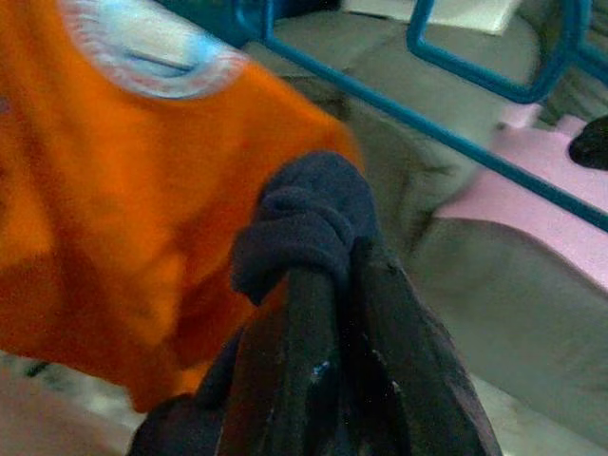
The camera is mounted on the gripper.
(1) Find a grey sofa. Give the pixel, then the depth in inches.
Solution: x=513, y=303, 22.1 in
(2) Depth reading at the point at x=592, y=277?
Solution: From the viewpoint of this photo, the point at x=592, y=277 is 19.5 in away.
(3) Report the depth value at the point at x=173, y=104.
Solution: Relative to the camera, the point at x=173, y=104 sits at a depth of 8.2 in.
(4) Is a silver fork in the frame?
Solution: no
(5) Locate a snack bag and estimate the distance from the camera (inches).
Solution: No snack bag in view, so I can't say.
